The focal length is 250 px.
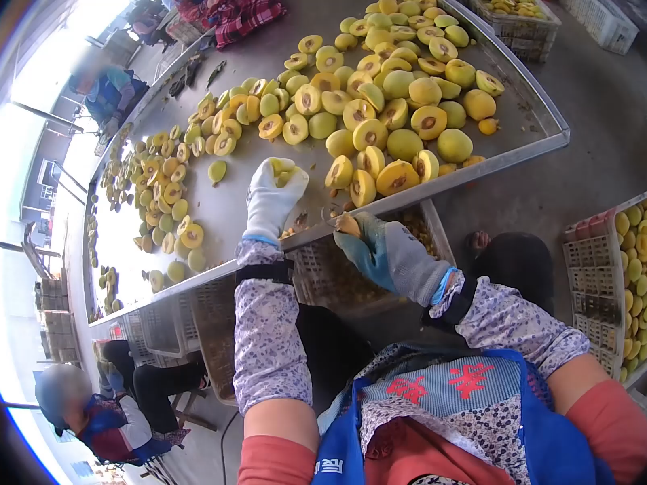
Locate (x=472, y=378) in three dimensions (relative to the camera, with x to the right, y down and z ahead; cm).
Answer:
(15.2, 14.6, 19.8)

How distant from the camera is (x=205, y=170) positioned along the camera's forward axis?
1.920 ft

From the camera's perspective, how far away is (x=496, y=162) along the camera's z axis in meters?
0.278

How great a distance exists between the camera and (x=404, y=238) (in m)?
0.288

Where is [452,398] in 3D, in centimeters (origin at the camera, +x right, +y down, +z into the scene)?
(12.7, 16.2, 19.1)

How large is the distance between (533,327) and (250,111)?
630 millimetres

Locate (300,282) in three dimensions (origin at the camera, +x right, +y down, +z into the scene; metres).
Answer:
(-0.056, 0.095, 0.585)

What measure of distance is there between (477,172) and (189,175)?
0.688 meters

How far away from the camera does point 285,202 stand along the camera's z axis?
36.4 cm

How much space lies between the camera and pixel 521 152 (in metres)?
0.262

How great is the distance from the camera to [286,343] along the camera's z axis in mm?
306

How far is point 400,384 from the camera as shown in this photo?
25.7 cm

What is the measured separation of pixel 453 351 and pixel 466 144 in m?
0.327

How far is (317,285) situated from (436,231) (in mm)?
329

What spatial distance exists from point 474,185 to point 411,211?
223mm

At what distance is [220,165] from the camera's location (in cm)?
53.6

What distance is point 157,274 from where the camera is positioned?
60.1 centimetres
